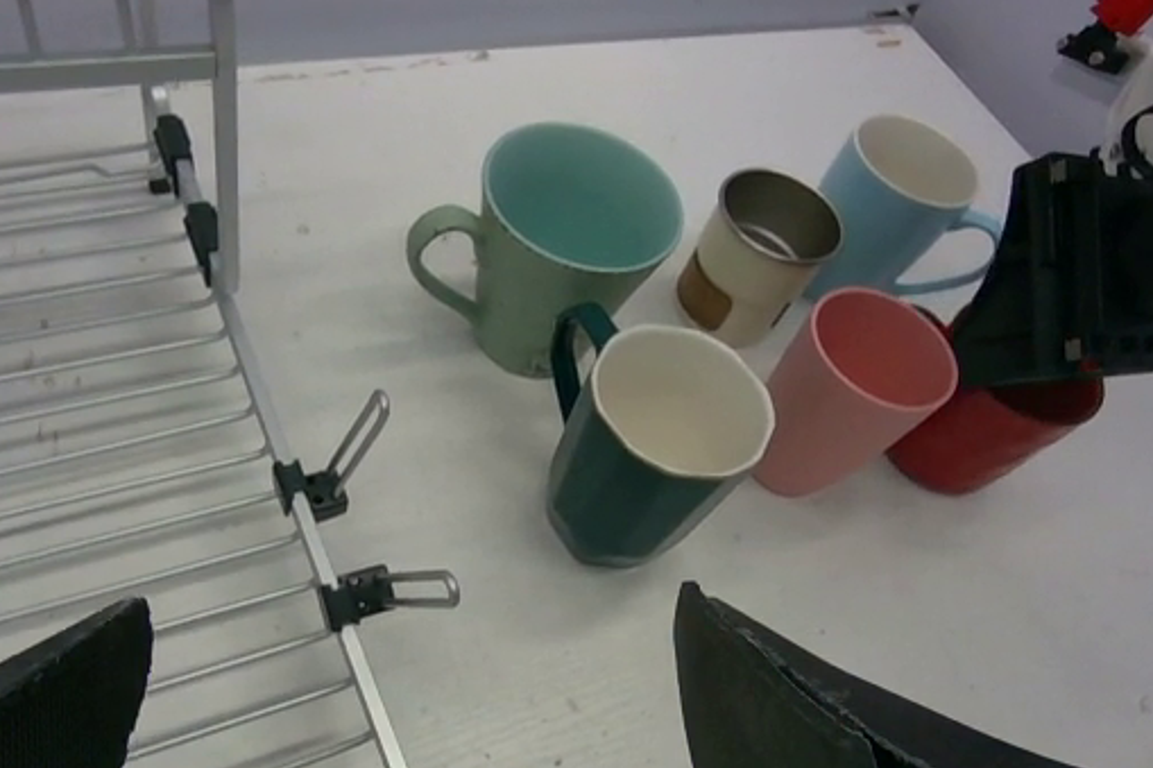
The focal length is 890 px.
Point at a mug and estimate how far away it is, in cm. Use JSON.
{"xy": [578, 220], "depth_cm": 50.0}
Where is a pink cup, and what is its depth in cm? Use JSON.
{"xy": [837, 417], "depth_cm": 43.3}
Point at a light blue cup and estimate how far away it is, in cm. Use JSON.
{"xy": [902, 184], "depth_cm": 55.0}
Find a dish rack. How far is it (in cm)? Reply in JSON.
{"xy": [1, 424], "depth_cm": 43.9}
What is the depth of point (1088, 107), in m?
0.742
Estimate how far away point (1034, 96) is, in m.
0.779
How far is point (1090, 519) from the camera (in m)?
0.545
